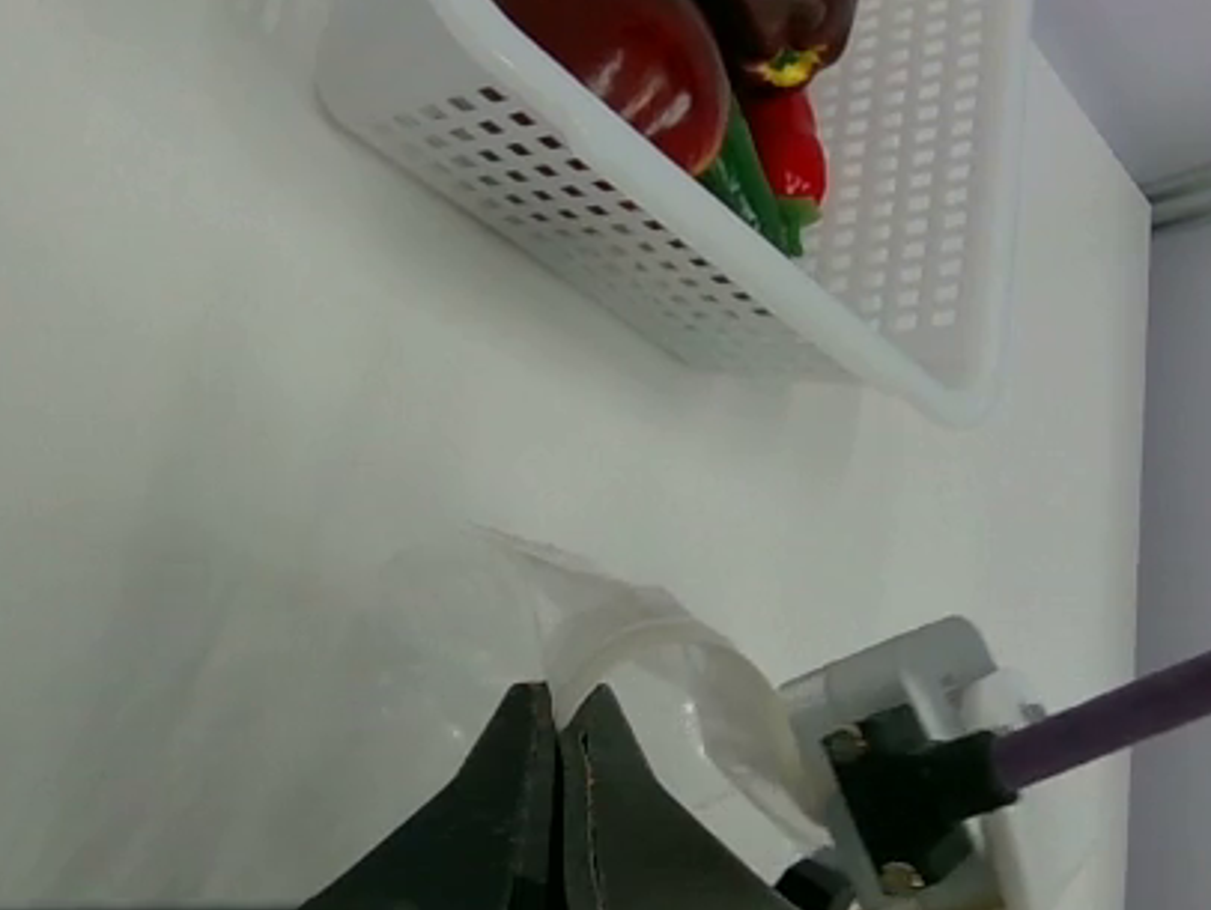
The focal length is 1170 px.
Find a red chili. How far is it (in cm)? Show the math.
Pixel: (791, 153)
Endpoints: (773, 93), (806, 201)
Span in the image = √((806 - 773)² + (201 - 93)²) = 113 px
Actual span ≈ 4.4 cm
Distance = focal length · actual span / span in the image = 1170 · 4.4 / 113 = 45.6 cm
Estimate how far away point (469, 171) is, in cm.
34.6
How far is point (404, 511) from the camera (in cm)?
35.2
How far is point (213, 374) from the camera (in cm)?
31.3
